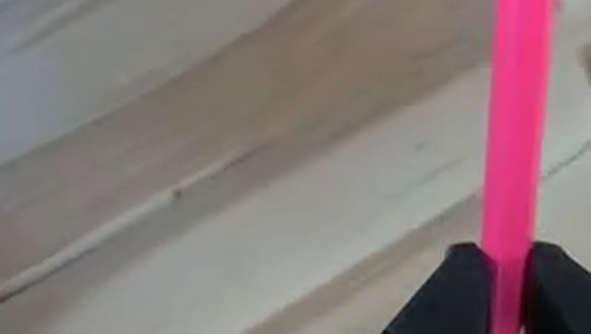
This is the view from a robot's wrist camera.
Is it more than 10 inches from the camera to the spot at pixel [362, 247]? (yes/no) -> No.
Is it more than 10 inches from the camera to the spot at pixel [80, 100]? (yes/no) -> No.
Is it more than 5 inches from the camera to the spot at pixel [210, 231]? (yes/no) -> Yes.
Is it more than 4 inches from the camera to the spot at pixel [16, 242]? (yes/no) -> Yes.
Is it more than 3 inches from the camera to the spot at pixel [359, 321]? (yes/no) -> Yes.
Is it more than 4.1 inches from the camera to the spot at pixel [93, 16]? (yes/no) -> Yes.
